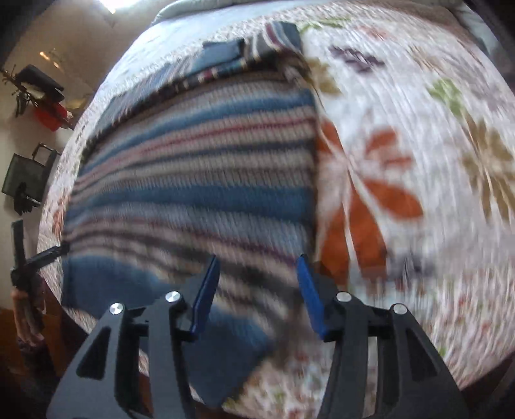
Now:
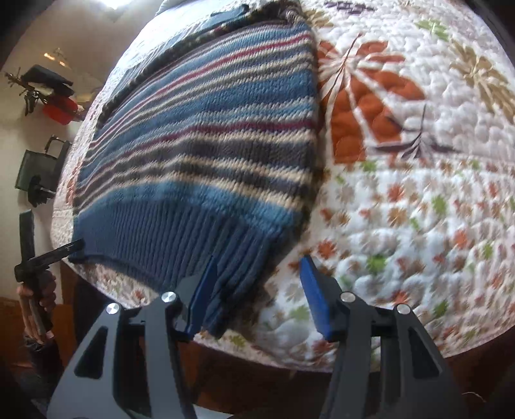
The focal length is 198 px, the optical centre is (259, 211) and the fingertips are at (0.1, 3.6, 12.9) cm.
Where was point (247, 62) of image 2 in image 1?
[239, 141]
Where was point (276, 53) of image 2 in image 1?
[273, 137]
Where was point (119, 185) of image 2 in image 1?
[108, 252]
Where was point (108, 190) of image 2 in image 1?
[97, 250]
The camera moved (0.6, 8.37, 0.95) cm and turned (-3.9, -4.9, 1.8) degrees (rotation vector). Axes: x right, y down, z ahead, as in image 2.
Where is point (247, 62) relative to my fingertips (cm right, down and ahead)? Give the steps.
Match in image 1: (239, 141)
Lens distortion: too large to triangulate
Depth ≈ 16.6 cm
Right of the camera ≈ -1.3 cm
Down from the camera ≈ -15.8 cm
From the fingertips = (right, down, depth) − fingertips = (-1.3, -15.8, 16.6) − (0.1, 3.6, 12.9) = (-1.4, -19.4, 3.7) cm
Would closing now pinch that exact spot? no
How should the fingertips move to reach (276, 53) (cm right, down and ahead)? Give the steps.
Match in image 1: (273, 137)
Lens distortion: too large to triangulate
Depth ≈ 15.1 cm
Right of the camera ≈ 1.8 cm
Down from the camera ≈ -15.9 cm
From the fingertips = (right, down, depth) − fingertips = (1.8, -15.9, 15.1) − (0.1, 3.6, 12.9) = (1.7, -19.5, 2.2) cm
Would closing now pinch that exact spot? no
